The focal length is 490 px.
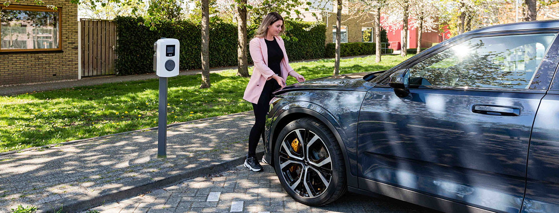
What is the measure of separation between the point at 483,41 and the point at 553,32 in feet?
1.50

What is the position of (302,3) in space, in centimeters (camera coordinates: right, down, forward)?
(72, -321, 1519)

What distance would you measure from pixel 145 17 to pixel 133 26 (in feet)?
12.5

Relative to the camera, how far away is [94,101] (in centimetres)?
1009

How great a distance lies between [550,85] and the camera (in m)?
2.89

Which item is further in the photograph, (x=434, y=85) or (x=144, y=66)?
(x=144, y=66)

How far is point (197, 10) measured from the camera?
60.4 ft

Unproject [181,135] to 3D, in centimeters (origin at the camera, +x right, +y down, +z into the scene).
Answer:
(-138, 40, 686)

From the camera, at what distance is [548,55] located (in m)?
2.98

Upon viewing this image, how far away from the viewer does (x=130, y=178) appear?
4.80m

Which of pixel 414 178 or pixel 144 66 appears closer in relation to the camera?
pixel 414 178

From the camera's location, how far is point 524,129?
112 inches

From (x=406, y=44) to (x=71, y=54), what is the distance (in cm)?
2095

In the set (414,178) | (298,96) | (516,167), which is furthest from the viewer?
(298,96)

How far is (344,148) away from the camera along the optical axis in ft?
12.6

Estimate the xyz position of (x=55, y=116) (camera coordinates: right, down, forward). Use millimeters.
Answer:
(-3828, 172, 8352)

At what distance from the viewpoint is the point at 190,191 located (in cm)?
470

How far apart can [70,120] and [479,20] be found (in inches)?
1829

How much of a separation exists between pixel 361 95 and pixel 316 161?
697mm

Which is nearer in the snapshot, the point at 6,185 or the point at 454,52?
the point at 454,52

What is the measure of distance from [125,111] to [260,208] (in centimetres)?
559

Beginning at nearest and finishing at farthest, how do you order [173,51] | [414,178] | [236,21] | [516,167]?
[516,167]
[414,178]
[173,51]
[236,21]

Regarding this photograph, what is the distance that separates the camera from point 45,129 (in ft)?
24.0
